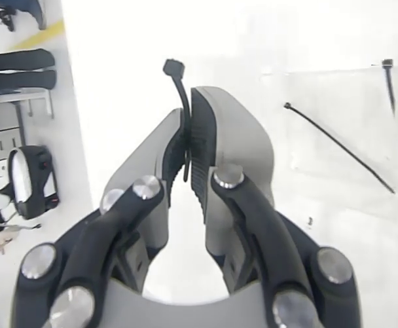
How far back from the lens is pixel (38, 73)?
Roughly 235 centimetres.
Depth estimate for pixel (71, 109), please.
Roughly 243 centimetres.
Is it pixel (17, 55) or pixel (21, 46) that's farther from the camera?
Pixel (21, 46).
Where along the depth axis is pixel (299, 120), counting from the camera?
Roughly 25 centimetres.
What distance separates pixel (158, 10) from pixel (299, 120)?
Roughly 22 centimetres.
